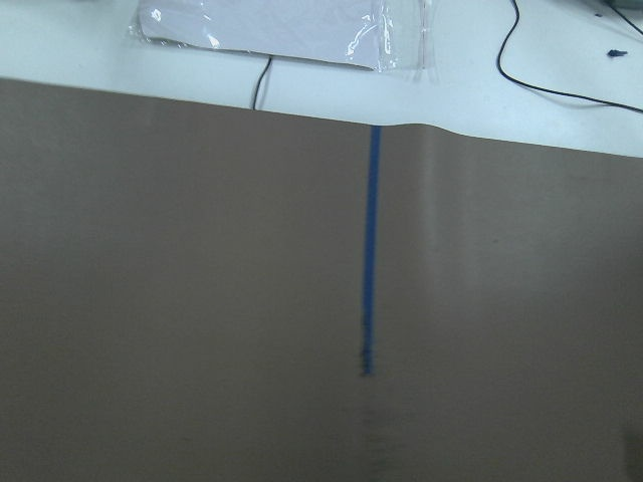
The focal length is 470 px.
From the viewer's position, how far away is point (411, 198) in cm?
43.0

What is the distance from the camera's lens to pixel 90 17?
557 millimetres

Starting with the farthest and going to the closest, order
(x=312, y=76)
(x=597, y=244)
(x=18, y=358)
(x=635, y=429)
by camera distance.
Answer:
(x=312, y=76) → (x=597, y=244) → (x=635, y=429) → (x=18, y=358)

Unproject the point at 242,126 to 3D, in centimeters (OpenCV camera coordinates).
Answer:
(-7.3, -10.8, 42.9)

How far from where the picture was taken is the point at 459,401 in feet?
1.243

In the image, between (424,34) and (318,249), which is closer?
(318,249)

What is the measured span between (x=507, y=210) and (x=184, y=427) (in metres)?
0.339

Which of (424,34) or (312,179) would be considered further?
(424,34)

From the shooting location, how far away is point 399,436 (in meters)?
0.363

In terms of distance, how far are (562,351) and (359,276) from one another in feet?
0.635

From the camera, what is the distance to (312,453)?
34.5 centimetres

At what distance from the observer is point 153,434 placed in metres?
0.339

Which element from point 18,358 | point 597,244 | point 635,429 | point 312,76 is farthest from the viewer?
point 312,76

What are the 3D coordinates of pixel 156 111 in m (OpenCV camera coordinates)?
(-0.151, -0.120, 0.425)

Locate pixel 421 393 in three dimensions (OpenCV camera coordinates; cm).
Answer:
(8.0, 12.0, 37.6)

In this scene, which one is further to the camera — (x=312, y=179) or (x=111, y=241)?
(x=312, y=179)

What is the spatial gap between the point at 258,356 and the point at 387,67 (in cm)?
40.7

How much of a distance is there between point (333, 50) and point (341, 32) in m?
0.029

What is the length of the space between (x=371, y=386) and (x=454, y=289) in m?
0.113

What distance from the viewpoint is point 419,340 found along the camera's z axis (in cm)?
38.9

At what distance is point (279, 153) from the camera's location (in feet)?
1.386

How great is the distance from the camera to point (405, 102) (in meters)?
0.566

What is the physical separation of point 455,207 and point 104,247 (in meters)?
0.309
